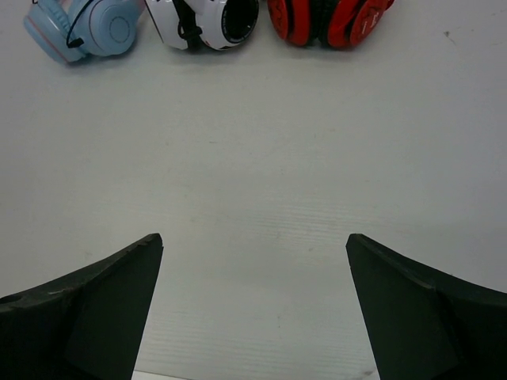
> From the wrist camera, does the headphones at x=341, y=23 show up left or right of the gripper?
right
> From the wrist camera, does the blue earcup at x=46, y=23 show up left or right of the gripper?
left
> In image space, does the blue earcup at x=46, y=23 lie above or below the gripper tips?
above
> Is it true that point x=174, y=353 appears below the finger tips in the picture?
yes
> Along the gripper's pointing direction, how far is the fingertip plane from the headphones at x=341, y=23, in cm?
30.3
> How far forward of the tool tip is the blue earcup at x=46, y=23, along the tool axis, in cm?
34.4
